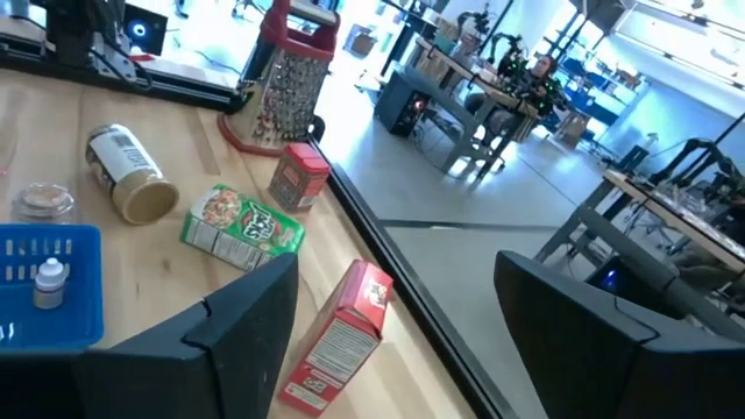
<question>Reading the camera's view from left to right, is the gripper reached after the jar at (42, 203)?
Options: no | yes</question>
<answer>yes</answer>
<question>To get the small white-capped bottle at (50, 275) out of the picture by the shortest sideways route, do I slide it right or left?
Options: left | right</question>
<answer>left</answer>
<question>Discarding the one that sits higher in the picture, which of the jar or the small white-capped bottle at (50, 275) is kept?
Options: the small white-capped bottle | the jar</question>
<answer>the small white-capped bottle</answer>
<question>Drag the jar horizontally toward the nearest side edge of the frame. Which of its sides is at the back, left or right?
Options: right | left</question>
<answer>right</answer>
